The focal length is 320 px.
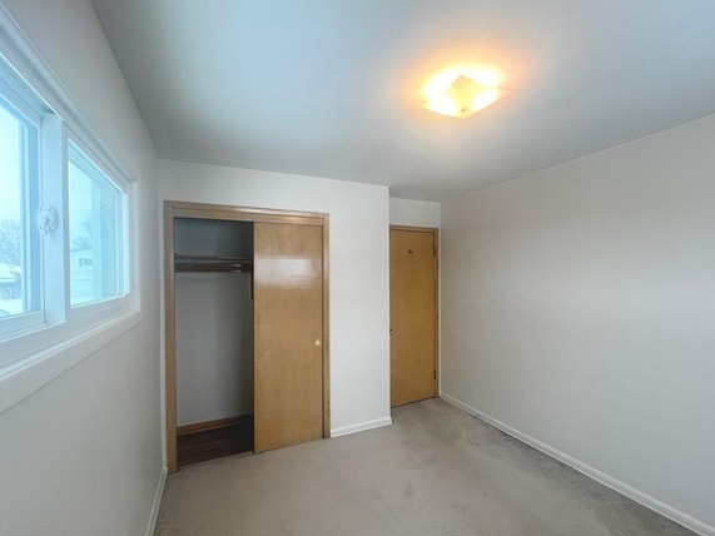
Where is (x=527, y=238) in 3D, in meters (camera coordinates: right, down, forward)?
(1.56, -0.26, 2.92)

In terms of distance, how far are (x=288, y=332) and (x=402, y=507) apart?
1.57m

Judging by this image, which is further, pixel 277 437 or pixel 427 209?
pixel 427 209

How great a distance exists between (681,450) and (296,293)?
2861 mm

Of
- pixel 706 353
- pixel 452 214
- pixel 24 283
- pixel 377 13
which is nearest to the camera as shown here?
pixel 24 283

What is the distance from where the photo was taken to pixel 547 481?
7.47 feet

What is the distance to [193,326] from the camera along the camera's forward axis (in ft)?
10.6

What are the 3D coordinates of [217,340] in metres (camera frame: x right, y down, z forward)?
(-1.45, 0.75, 3.31)

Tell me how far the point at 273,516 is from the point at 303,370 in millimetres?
1133

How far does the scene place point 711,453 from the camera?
1780mm

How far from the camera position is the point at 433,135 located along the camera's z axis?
2128 millimetres

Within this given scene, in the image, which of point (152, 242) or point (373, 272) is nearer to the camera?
point (152, 242)

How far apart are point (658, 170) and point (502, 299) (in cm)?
153

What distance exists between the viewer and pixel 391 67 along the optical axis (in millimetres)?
1419

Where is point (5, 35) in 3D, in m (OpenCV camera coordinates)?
(-0.70, -0.46, 0.67)

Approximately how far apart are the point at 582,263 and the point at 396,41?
217 cm

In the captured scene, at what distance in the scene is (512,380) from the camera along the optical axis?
9.89 ft

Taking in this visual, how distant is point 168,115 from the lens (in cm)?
186

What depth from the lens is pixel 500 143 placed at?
2244 mm

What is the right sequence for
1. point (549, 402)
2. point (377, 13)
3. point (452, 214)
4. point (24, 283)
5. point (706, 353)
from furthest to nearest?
point (452, 214) → point (549, 402) → point (706, 353) → point (377, 13) → point (24, 283)

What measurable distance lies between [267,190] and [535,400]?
118 inches

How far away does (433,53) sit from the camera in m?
1.33
